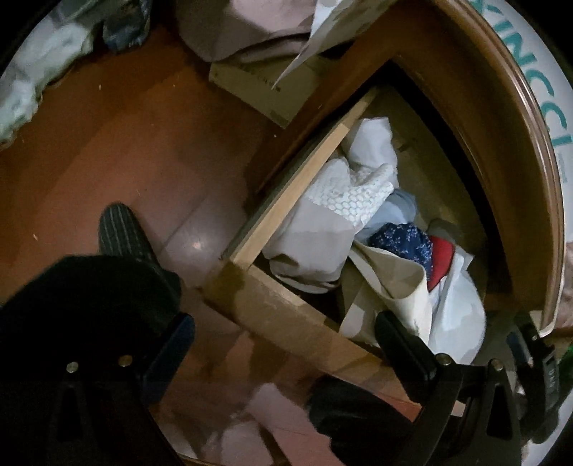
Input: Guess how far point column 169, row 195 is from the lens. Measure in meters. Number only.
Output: 0.400
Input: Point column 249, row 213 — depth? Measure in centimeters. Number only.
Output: 46.3
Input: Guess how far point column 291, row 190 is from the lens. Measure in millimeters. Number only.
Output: 140
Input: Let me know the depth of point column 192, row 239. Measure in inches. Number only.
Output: 16.3
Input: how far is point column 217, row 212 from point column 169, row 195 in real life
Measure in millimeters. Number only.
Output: 111
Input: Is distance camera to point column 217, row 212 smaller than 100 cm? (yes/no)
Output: yes
